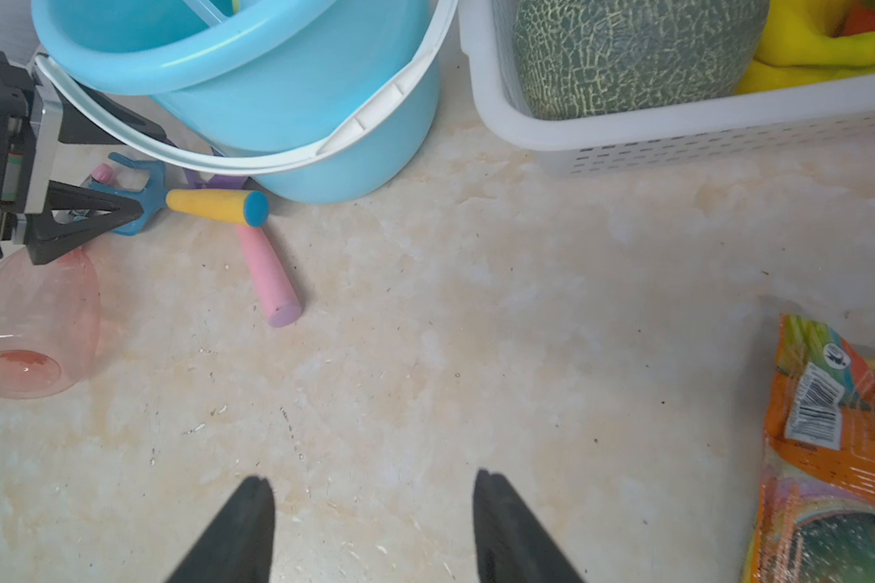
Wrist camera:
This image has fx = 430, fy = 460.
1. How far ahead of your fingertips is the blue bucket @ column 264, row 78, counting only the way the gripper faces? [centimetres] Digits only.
13.1
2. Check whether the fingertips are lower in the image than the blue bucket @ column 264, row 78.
yes
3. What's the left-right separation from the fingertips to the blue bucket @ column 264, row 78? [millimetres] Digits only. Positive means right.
-49
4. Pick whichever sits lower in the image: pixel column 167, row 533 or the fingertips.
pixel column 167, row 533
